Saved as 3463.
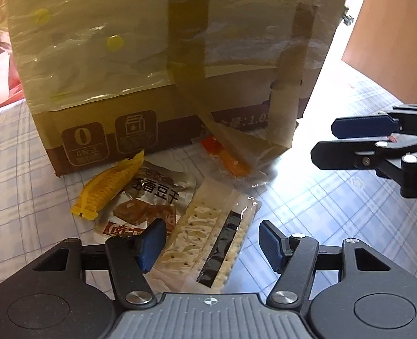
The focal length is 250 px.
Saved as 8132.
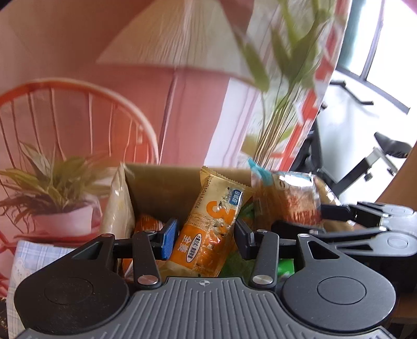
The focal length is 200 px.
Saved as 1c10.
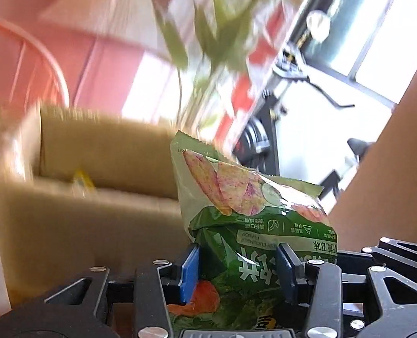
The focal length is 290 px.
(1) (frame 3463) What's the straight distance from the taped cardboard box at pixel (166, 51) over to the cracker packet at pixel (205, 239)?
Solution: around 13.6 cm
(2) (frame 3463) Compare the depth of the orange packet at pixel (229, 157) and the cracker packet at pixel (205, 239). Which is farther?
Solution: the orange packet
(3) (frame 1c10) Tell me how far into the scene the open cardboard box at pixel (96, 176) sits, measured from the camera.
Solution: around 41.6 cm
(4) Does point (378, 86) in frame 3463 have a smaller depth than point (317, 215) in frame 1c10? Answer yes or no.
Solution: no
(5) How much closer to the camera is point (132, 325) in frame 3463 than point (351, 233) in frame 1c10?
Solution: 59.4 cm
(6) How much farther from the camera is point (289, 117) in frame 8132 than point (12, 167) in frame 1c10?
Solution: 26.5 cm
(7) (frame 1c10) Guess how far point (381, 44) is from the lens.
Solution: around 134.2 cm
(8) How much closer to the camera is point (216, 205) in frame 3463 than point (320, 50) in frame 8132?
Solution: 15.8 cm
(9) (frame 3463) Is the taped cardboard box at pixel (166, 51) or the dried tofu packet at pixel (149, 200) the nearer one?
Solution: the taped cardboard box
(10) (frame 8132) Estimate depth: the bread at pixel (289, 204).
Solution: around 18.4 cm
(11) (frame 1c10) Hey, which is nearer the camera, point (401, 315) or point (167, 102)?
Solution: point (401, 315)
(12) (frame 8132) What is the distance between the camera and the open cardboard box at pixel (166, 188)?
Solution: around 23.3 cm
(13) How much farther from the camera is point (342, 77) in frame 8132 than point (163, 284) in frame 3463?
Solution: 88.1 cm
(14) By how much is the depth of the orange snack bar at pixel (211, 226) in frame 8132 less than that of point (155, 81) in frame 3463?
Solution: 3.9 cm
